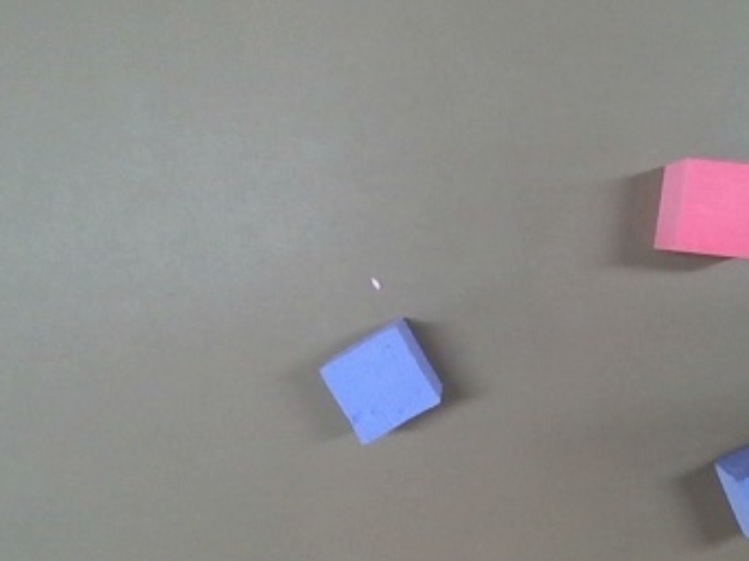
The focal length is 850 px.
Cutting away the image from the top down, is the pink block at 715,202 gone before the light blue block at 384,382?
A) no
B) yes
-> B
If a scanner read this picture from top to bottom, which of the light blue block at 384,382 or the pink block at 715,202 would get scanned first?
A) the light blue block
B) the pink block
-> B
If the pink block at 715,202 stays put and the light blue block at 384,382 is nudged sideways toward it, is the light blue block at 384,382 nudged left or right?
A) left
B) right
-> B
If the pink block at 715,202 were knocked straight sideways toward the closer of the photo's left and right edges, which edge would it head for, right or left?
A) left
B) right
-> B
